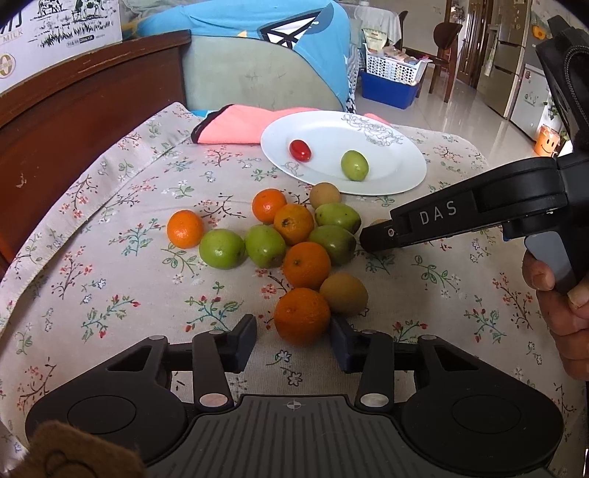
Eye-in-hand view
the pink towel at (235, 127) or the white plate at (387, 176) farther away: The pink towel
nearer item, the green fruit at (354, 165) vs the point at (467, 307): The point at (467, 307)
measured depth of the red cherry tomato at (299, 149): 28.3 cm
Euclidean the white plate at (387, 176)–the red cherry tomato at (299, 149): 10.1 cm
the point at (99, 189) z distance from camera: 25.1 cm
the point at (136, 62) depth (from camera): 27.9 cm
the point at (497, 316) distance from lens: 17.4 cm
